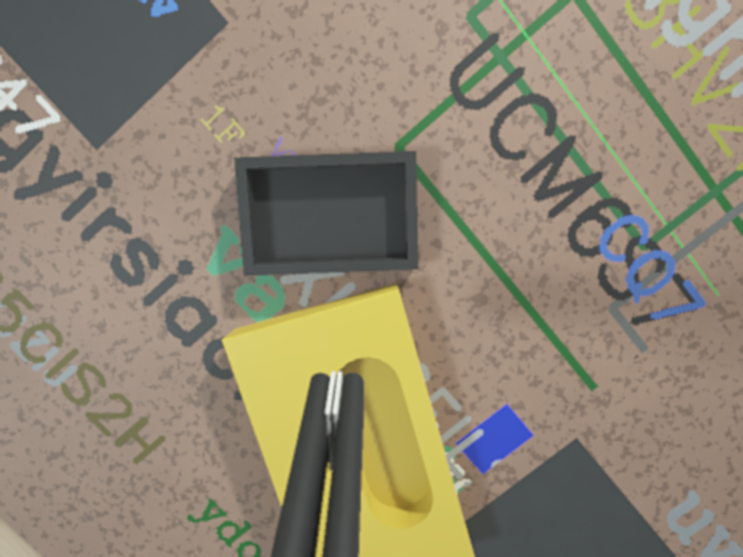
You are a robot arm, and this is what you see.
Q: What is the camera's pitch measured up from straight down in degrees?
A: 9 deg
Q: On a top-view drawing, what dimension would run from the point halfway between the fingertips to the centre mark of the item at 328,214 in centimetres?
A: 5.1 centimeters
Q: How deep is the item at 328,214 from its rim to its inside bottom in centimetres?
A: 0.8 centimeters
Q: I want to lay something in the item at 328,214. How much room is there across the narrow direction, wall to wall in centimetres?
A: 3.7 centimeters
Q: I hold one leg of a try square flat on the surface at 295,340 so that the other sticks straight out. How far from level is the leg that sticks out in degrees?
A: 90 deg
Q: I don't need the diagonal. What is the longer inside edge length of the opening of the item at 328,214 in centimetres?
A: 6.0 centimeters
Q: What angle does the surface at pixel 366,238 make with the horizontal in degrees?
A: 0 deg
